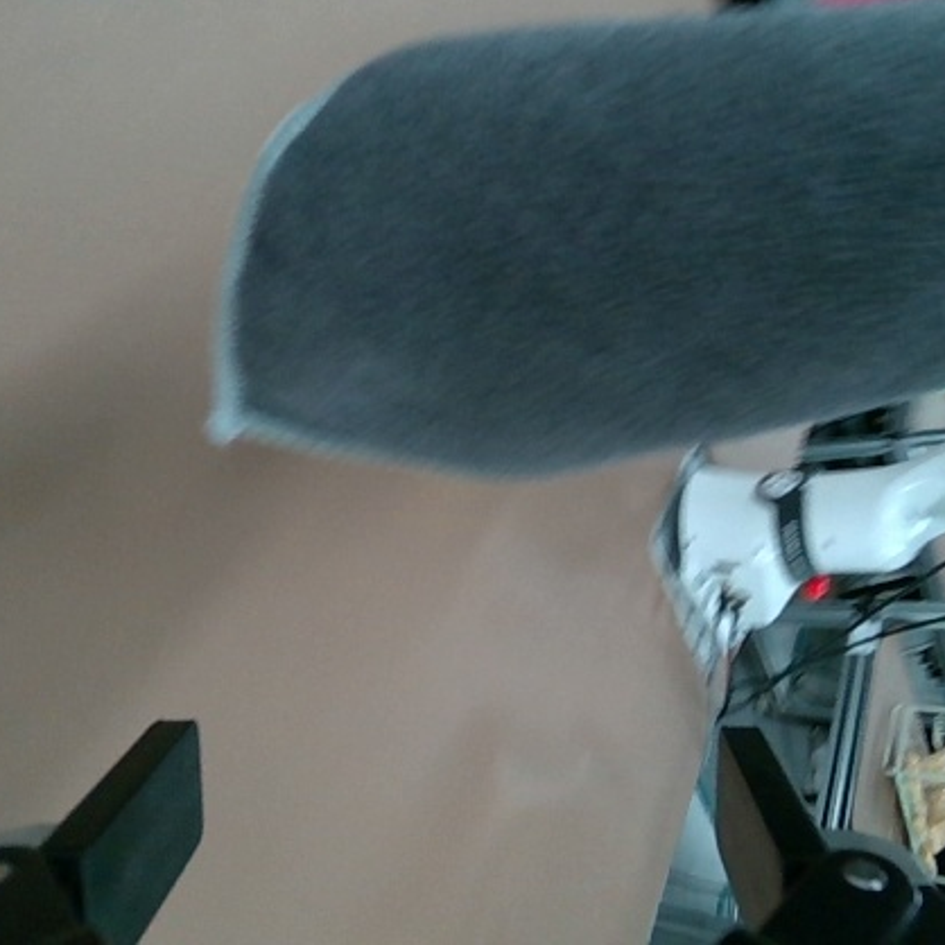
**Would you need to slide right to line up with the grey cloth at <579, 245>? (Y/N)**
Y.

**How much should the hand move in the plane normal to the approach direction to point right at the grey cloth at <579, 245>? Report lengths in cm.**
It's 2.4 cm to the right and 9.6 cm up.

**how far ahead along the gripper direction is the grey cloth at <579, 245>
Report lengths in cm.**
The grey cloth at <579, 245> is 3.8 cm ahead.

